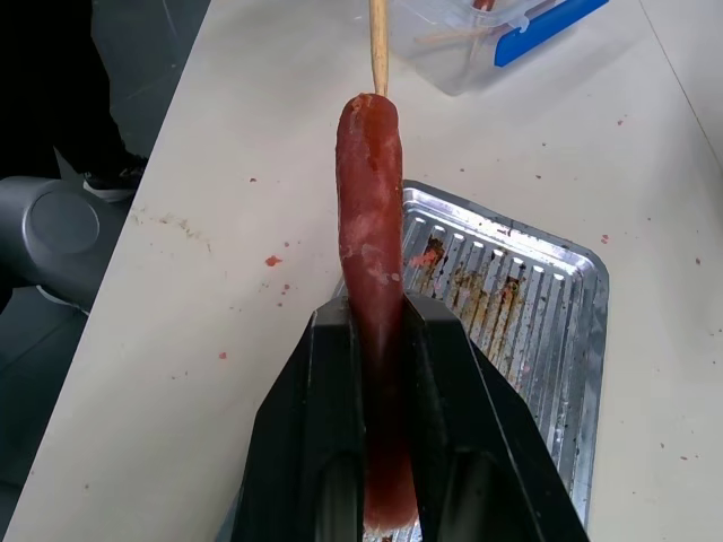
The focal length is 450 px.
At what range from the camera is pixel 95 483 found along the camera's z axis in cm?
17.9

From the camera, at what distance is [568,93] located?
1.142 feet

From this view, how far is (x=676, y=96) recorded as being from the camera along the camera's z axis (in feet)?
1.196

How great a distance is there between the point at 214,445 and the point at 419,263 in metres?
0.137

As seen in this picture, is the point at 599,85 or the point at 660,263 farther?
the point at 599,85

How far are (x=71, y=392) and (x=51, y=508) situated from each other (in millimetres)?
45

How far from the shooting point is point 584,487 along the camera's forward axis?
0.196 metres

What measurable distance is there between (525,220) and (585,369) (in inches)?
3.82

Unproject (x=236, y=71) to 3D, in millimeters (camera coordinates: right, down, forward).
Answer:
(-82, -138, 311)

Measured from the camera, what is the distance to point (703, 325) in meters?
0.253

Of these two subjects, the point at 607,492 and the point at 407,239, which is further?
the point at 407,239

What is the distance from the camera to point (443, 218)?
264mm

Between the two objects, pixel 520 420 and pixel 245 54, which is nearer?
pixel 520 420

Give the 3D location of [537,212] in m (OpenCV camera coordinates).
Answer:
(0.116, -0.036, 0.282)

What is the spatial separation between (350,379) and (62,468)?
176 millimetres

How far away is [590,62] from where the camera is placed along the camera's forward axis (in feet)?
1.226

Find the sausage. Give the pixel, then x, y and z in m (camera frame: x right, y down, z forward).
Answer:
(369, 226), at (0.003, -0.009, 0.089)

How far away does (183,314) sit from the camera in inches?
8.62
